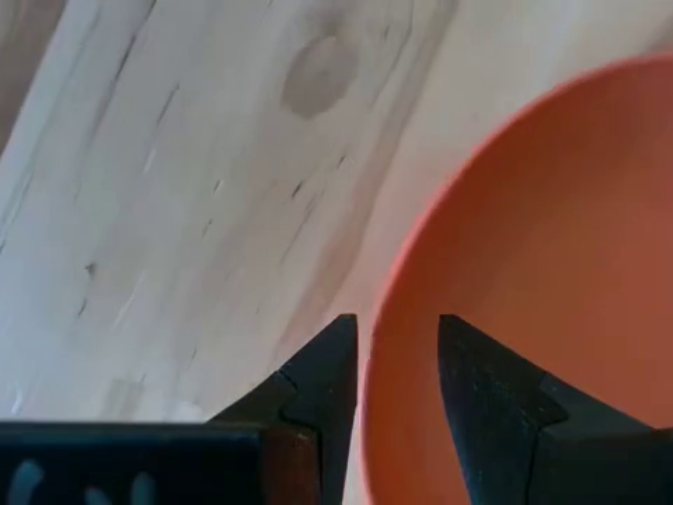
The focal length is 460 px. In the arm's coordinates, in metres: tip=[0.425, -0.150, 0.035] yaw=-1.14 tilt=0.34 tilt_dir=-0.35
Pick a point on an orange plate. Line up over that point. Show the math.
Orange plate: at (609, 240)
Where the gripper would land: (385, 320)
Gap right in the picture: about 0.087 m
Gap up in the picture: about 0.019 m
Picture right, in the arm's axes = (cos(yaw), sin(yaw)) = (cos(-1.14), sin(-1.14)) = (0.418, -0.909)
Picture up, in the arm's axes = (-sin(yaw), cos(yaw)) = (0.909, 0.418)
Move = gap right * picture right + gap up * picture up = 0.087 * (0.418, -0.909) + 0.019 * (0.909, 0.418) = (0.054, -0.071) m
New position = tip + move = (0.425, -0.150) + (0.054, -0.071) = (0.479, -0.221) m
Distance to move = sqrt(0.054^2 + (-0.071)^2) = 0.089 m
Already lined up (within 0.02 m)? 0.089 >= 0.02, so no
